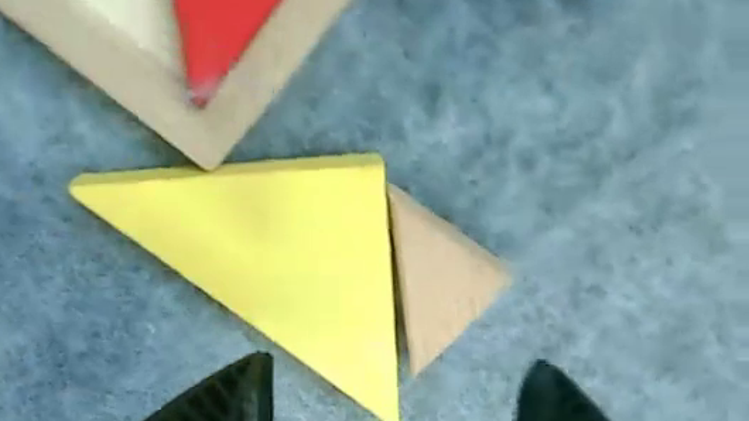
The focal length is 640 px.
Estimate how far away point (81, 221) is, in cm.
15.0
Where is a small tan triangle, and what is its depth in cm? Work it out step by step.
Location: (438, 280)
Edge pixels: (399, 280), (506, 269)
Apparent span = √((506 − 399)² + (280 − 269)²) = 108 px
Real span ≈ 2.5 cm
Distance from the camera = focal length × real span ÷ apparent span = 640 × 2.5 ÷ 108 = 14.8 cm
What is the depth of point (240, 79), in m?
0.12
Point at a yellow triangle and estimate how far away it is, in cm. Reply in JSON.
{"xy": [270, 253], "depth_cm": 14.2}
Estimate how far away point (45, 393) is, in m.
0.17
